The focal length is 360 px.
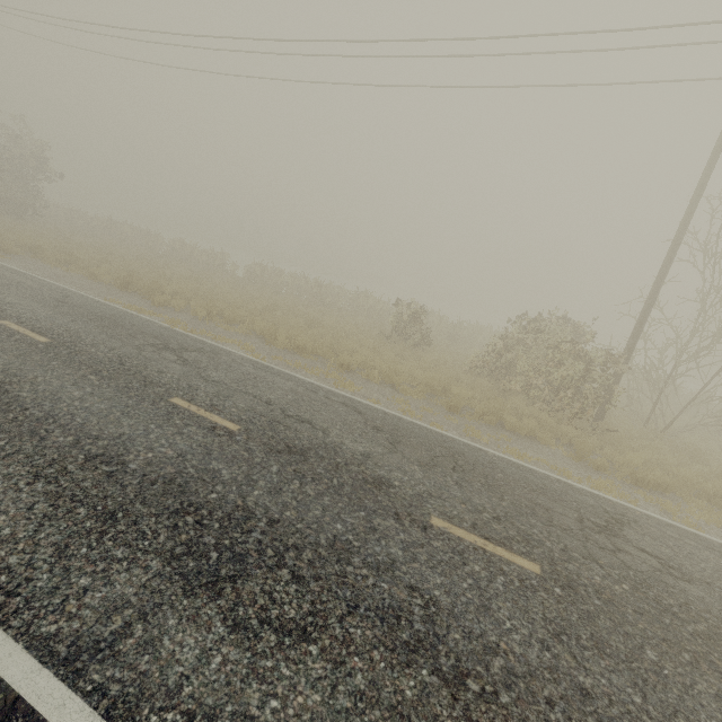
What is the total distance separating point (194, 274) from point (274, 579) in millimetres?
21935

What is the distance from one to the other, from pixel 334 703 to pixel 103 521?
2936mm

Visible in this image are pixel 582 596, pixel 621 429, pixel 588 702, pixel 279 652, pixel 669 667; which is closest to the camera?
pixel 279 652

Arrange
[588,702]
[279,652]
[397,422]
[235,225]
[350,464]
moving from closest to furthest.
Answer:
[279,652] < [588,702] < [350,464] < [397,422] < [235,225]

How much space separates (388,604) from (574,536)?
370 centimetres

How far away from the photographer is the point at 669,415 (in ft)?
54.0

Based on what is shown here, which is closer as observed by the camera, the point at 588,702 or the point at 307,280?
the point at 588,702

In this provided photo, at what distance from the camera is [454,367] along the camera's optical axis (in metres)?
15.9

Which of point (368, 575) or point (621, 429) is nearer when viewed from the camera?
point (368, 575)

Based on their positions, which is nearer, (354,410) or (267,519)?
(267,519)

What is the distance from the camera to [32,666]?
2.65 metres

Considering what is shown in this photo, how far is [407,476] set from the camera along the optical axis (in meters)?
6.17

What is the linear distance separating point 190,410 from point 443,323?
1836 centimetres

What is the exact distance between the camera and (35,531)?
361 cm

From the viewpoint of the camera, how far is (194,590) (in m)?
3.43

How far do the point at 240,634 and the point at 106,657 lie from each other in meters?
1.00

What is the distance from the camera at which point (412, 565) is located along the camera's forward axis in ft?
14.2

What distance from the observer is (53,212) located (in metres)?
32.4

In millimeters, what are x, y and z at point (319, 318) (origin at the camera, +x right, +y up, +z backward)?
(-2105, 2162, -18453)

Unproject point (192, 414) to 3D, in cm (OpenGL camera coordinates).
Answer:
(-295, -94, -631)

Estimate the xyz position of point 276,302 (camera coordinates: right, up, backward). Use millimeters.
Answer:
(-4613, 3189, -19812)

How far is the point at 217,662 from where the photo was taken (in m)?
2.93

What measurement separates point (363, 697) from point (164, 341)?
9.07 m
